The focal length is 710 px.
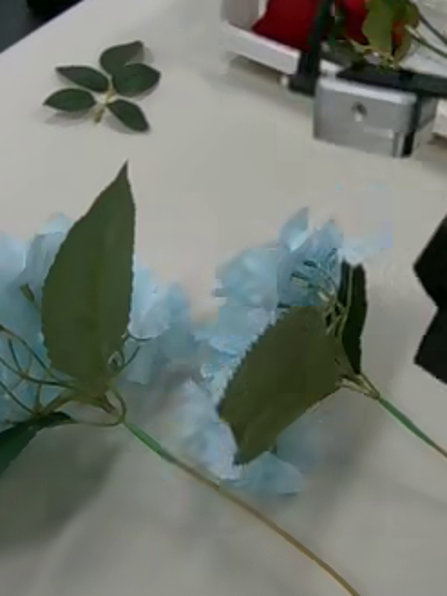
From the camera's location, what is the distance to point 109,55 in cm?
70.8

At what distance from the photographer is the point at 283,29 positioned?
67.6cm

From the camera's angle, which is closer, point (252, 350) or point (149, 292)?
point (252, 350)

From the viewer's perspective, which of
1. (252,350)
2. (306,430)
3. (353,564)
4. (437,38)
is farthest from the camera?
(437,38)

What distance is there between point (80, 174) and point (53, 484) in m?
0.275

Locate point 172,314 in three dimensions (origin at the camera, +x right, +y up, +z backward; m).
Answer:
(-0.030, -0.010, -0.442)

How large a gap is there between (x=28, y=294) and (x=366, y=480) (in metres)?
0.215

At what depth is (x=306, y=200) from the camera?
1.910 ft

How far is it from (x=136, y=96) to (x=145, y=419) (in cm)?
35.2

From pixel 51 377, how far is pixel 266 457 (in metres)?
0.129

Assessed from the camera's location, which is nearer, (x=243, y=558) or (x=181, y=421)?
(x=243, y=558)

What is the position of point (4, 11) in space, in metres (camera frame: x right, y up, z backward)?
(-0.700, 0.923, -2.376)

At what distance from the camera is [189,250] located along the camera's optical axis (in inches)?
20.98

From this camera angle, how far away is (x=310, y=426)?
0.431m

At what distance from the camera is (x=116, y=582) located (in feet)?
1.192

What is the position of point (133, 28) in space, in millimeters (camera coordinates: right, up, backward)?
(-93, 283, -760)

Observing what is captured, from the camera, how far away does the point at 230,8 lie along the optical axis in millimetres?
699

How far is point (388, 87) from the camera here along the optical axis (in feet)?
0.849

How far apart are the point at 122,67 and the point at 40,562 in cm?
48.0

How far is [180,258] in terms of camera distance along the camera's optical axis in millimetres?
527

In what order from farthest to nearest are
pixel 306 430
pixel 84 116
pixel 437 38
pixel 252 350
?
1. pixel 437 38
2. pixel 84 116
3. pixel 306 430
4. pixel 252 350

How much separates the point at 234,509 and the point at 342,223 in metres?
0.263

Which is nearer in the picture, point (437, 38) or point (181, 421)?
point (181, 421)
